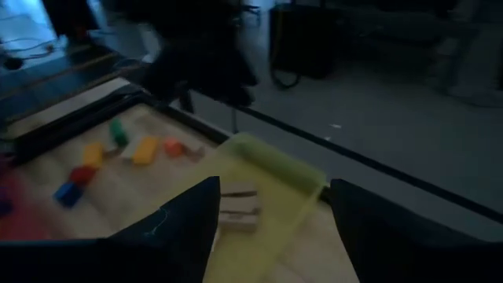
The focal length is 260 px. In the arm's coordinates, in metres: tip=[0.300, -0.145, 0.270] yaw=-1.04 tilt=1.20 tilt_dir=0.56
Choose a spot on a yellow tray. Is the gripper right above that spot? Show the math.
Yellow tray: at (267, 170)
Going straight down, the gripper lands: below the image
Error right in the image ≈ -0.003 m
Error up in the image ≈ 0.259 m
Image right, in the arm's axes = (cos(yaw), sin(yaw)) = (cos(-1.04), sin(-1.04)) = (0.506, -0.862)
Image up, in the arm's axes = (-sin(yaw), cos(yaw)) = (0.862, 0.506)
Move = error right * image right + error up * image up = -0.003 * (0.506, -0.862) + 0.259 * (0.862, 0.506) = (0.222, 0.134) m
New position = tip + move = (0.300, -0.145) + (0.222, 0.134) = (0.522, -0.011) m
Distance to move = sqrt(0.222^2 + 0.134^2) = 0.259 m
Lined up (within 0.02 m)? 0.259 >= 0.02, so no
